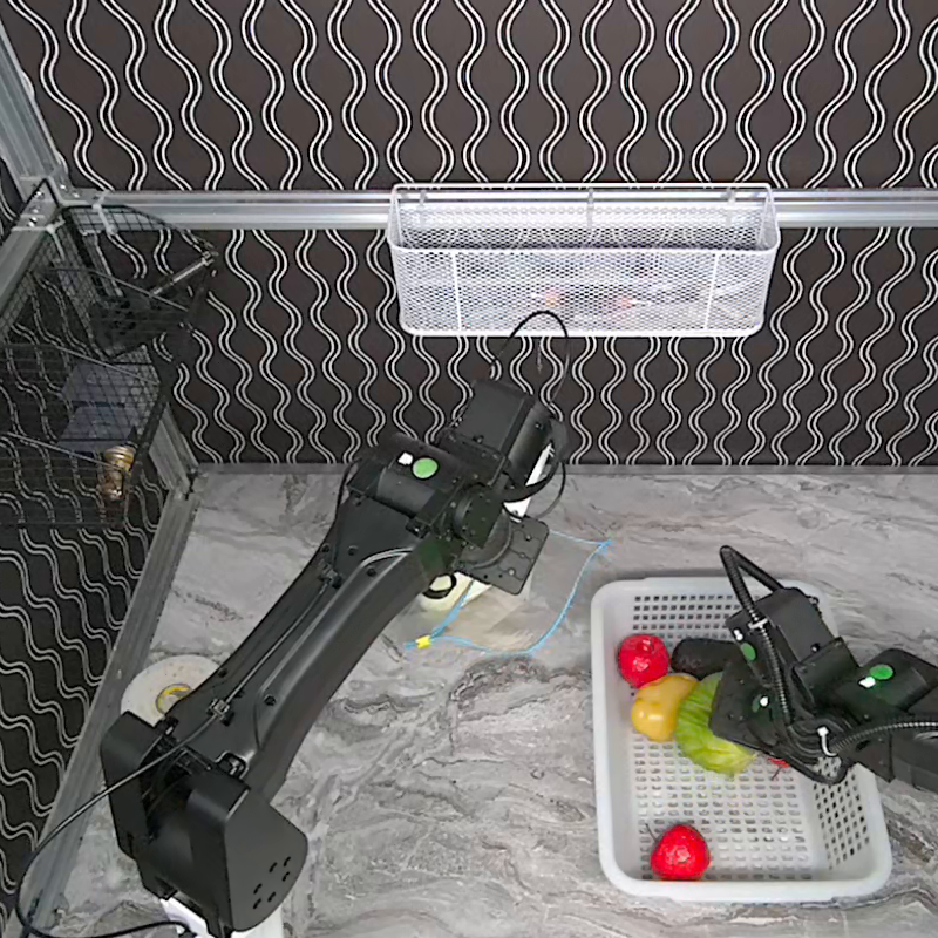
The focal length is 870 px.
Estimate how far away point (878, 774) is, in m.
0.608
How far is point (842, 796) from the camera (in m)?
0.863
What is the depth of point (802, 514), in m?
1.184
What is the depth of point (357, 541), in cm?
52.7
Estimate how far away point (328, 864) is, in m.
0.884
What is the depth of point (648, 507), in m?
1.192
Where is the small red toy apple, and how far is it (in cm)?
(644, 659), 97.1 cm
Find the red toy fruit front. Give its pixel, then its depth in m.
(679, 852), 0.833 m
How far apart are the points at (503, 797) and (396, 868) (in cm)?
13.0
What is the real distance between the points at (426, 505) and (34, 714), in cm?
64.3
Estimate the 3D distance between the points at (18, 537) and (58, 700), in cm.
19.3
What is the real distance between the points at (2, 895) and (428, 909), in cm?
43.6
